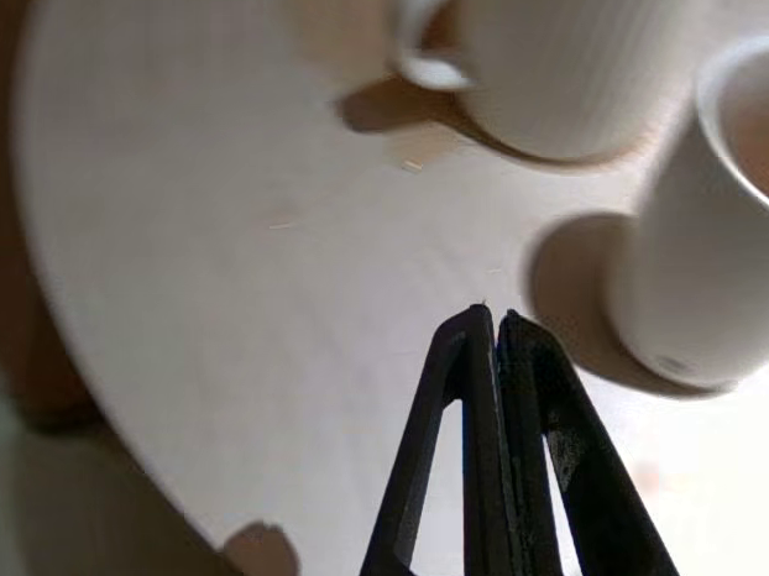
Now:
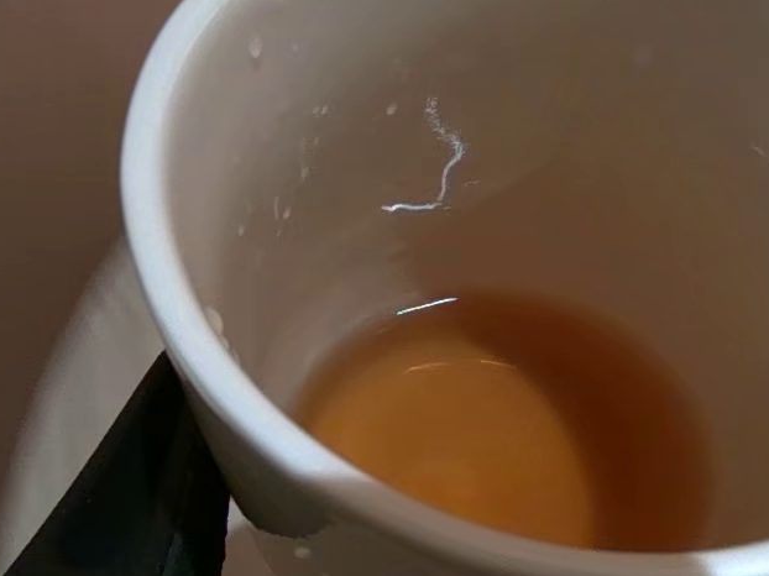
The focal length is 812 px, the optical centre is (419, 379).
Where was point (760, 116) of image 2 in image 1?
out of view
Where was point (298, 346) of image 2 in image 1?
out of view
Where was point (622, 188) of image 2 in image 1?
out of view
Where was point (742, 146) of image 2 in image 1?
out of view
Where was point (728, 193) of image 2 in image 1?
out of view
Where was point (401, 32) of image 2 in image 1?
out of view
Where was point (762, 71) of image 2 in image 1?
out of view
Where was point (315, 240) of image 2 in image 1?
out of view
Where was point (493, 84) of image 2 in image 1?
out of view
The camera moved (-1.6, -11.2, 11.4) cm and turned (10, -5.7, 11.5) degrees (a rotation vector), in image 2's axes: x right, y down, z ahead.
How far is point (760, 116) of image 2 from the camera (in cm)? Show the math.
In image 1: out of view, so can't triangulate
Estimated depth ~ 12.2 cm
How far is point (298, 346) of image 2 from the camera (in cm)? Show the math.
In image 1: out of view, so can't triangulate
Estimated depth ~ 15.4 cm
